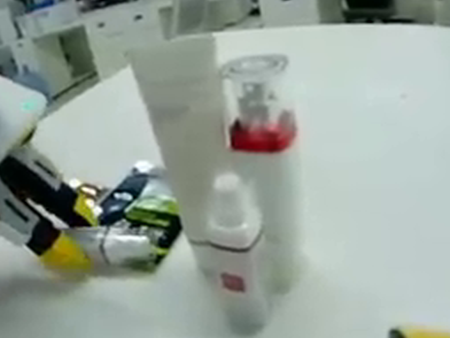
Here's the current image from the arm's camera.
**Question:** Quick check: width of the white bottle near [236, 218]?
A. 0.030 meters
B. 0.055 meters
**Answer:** A. 0.030 meters

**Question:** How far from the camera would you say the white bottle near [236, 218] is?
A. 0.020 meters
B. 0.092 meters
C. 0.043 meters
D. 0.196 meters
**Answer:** D. 0.196 meters

